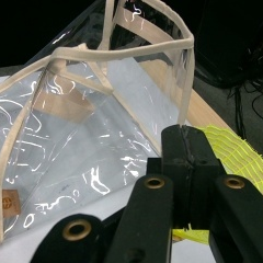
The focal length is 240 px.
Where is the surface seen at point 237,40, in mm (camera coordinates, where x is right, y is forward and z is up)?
(654, 1400, 560)

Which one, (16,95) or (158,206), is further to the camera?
(16,95)

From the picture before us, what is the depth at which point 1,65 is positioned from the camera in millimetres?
1231

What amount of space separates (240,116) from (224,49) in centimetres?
45.3

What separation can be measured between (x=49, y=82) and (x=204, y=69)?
1.547 m

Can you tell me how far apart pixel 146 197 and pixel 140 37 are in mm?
345

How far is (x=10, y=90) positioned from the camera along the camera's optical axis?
37.2cm

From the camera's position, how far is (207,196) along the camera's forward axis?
81 mm

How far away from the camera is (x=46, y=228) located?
0.301 metres

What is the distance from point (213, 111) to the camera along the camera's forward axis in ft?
1.678

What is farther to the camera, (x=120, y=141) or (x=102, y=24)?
(x=120, y=141)

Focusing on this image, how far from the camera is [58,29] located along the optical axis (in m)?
1.236

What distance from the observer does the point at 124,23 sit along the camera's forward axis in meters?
0.365

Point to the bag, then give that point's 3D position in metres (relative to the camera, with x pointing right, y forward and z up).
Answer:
[66, 136], at (-0.101, 0.389, -0.008)

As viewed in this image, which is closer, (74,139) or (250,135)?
(74,139)

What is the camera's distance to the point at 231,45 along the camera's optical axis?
1.440 meters

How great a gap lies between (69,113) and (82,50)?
0.400 ft

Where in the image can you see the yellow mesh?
[244,159]

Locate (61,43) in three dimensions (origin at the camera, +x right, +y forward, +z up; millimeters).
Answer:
(-100, 362, 129)
